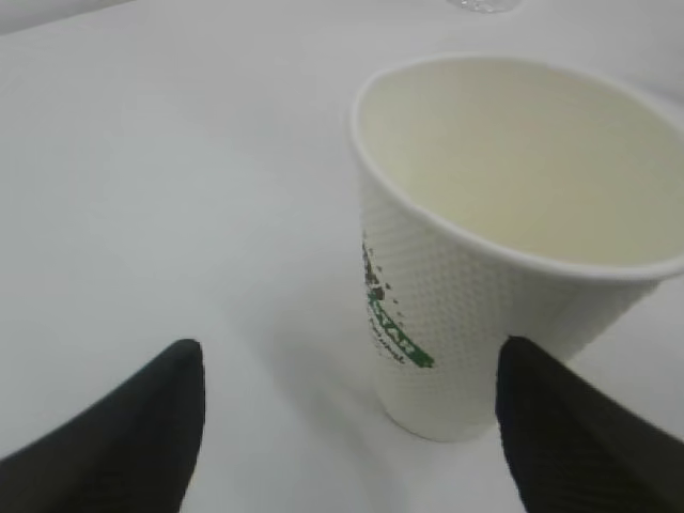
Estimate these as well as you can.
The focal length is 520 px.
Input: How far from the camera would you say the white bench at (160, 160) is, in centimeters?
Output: 30.2 centimeters
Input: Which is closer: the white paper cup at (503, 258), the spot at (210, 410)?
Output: the white paper cup at (503, 258)
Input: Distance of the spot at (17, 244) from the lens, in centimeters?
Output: 25.5 centimeters
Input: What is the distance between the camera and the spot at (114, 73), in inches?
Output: 14.4 inches
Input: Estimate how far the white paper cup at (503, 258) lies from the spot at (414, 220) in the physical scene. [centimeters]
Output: 2.1 centimeters
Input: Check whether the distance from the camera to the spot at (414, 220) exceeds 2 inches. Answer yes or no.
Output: yes
